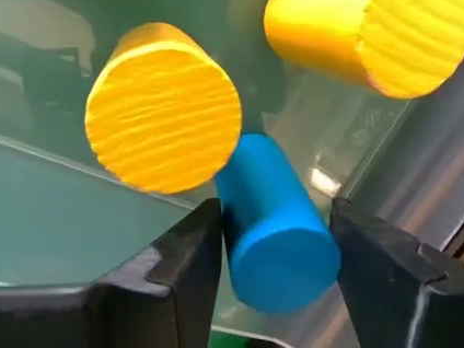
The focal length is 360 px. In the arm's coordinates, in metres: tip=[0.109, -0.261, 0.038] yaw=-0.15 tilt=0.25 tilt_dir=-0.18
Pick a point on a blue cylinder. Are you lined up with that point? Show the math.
Blue cylinder: at (274, 227)
Spot straight below the gripper: (281, 211)
Gap right in the image: about -0.009 m
Gap up in the image: about 0.009 m (measured in the arm's xy plane; from this camera angle, the point appears below the landing spot)
Image right, in the arm's axes = (cos(yaw), sin(yaw)) = (cos(-0.15), sin(-0.15)) = (0.989, -0.149)
Image up, in the arm's axes = (-sin(yaw), cos(yaw)) = (0.149, 0.989)
Move = gap right * image right + gap up * image up = -0.009 * (0.989, -0.149) + 0.009 * (0.149, 0.989) = (-0.008, 0.010) m
New position = tip + move = (0.109, -0.261) + (-0.008, 0.010) = (0.101, -0.251) m
Length of the move = sqrt((-0.008)^2 + 0.010^2) = 0.013 m
Lined up (within 0.02 m)? 0.013 < 0.02, so yes
